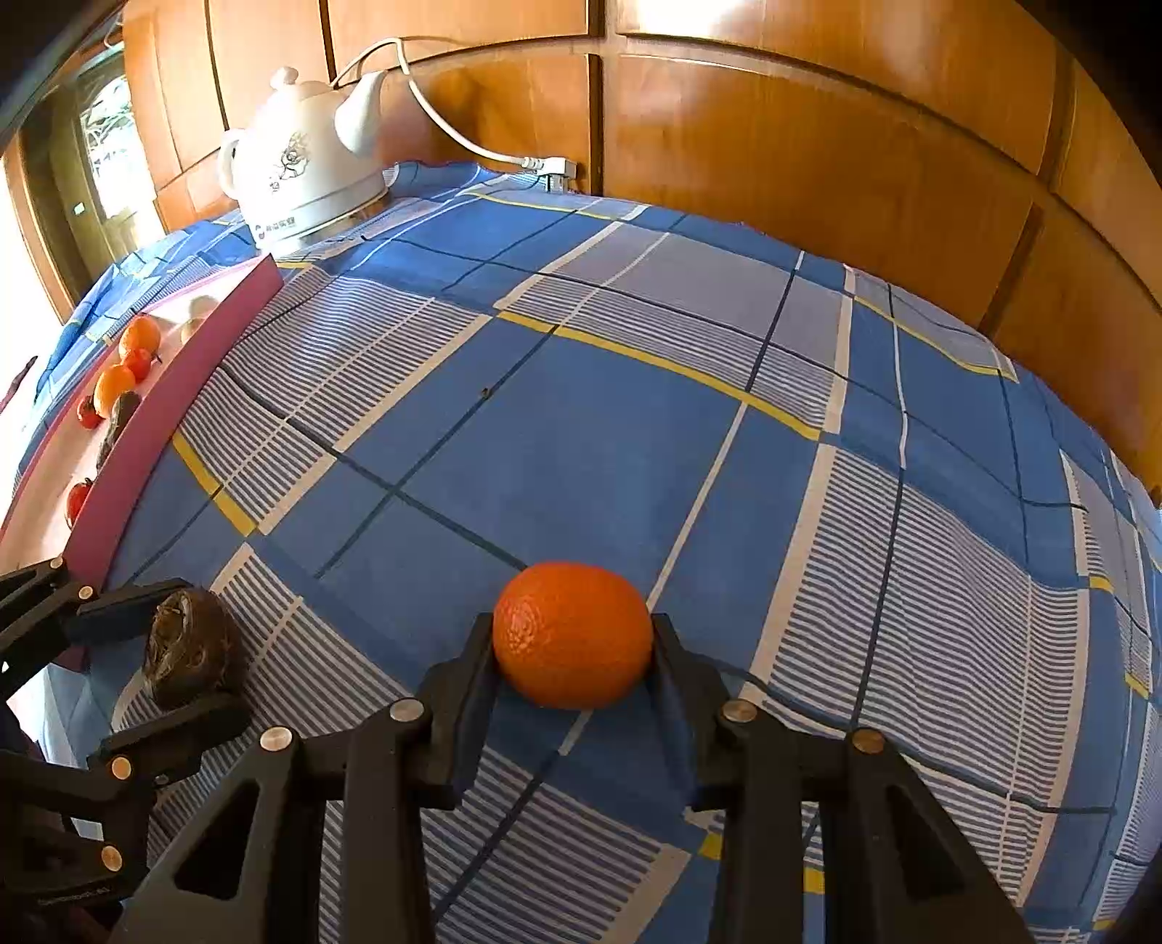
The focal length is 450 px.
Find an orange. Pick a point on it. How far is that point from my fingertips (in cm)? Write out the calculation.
Where the fingertips would meet: pixel (575, 630), depth ≈ 12.9 cm
Orange: pixel (571, 627), depth ≈ 9.3 cm
Forward = object depth - fingertip depth = 9.3 - 12.9 = -3.6 cm
Right of the fingertips ≈ -0.1 cm
Down from the fingertips ≈ -1.1 cm
Total distance = √(forward² + right² + down²) = √((-3.6)² + (-0.1)² + (-1.1)²) = 3.8 cm
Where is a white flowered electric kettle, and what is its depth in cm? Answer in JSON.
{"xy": [292, 192], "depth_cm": 25.8}
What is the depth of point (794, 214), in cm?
28.2
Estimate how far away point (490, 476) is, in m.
0.156
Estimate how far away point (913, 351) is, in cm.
20.9
